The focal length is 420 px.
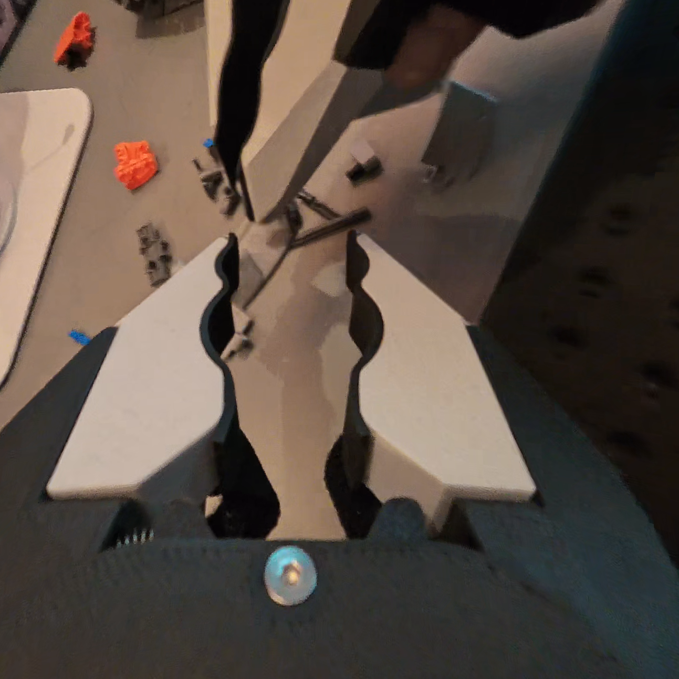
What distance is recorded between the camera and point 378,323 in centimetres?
9.7

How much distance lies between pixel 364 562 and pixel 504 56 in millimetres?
203

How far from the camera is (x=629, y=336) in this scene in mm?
138

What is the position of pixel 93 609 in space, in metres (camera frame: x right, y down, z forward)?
(-0.028, 0.029, 0.048)

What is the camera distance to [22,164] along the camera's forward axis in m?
0.270

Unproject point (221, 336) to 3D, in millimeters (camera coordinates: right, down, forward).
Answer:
(-30, -2, 102)

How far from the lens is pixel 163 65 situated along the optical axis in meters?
0.240

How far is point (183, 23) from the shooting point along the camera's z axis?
238 millimetres

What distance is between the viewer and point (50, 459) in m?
0.064

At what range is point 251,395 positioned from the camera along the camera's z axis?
0.200 meters

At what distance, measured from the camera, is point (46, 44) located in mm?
283

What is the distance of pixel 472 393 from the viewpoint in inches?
3.25

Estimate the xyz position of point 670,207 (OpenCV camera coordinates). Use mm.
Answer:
(99, -42, 136)

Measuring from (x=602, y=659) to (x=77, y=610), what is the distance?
0.055 m
